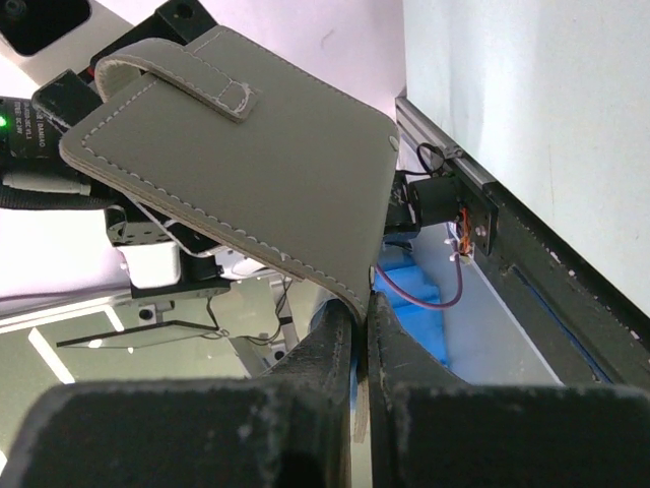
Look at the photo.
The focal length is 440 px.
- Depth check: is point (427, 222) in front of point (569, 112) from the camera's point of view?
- No.
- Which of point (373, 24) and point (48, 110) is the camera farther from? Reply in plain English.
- Point (373, 24) is the farther one.
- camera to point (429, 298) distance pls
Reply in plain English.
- The camera is 78.4 cm from point (429, 298).
